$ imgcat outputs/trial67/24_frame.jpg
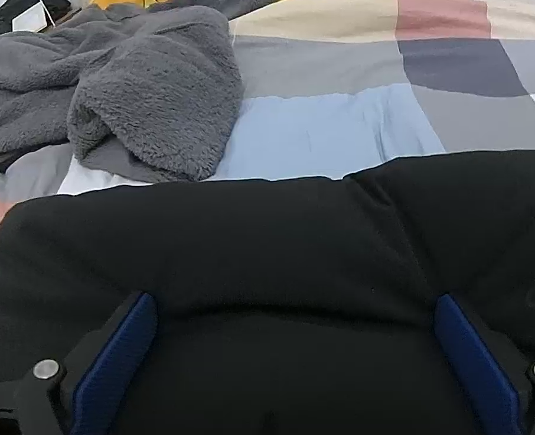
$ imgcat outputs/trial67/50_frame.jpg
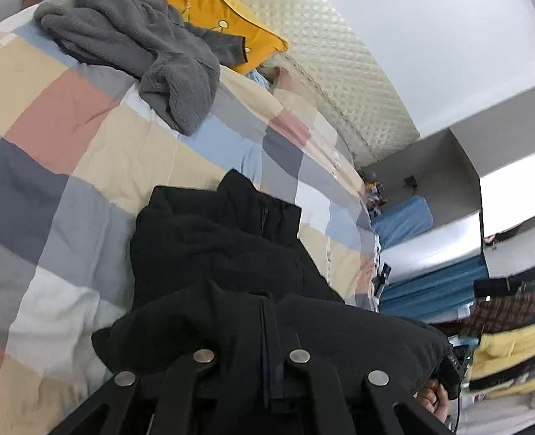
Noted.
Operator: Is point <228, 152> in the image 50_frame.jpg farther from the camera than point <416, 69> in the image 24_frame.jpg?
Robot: Yep
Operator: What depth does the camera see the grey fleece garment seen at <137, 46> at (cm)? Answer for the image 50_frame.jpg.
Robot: 47.3
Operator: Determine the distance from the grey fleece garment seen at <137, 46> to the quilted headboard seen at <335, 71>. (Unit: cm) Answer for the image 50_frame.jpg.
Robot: 97.9
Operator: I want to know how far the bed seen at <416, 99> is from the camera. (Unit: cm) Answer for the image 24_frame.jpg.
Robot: 37.8
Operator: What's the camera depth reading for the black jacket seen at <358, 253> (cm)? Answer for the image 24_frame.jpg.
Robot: 11.4
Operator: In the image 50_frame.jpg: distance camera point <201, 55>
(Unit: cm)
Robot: 59.7
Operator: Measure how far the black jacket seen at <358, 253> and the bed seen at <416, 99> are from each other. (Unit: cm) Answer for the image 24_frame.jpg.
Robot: 33.4
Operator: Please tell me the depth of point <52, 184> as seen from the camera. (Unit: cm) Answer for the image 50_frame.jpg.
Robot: 28.3
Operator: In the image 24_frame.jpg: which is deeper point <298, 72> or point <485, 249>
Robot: point <298, 72>
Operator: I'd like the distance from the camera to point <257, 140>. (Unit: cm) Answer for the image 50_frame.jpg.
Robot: 77.6
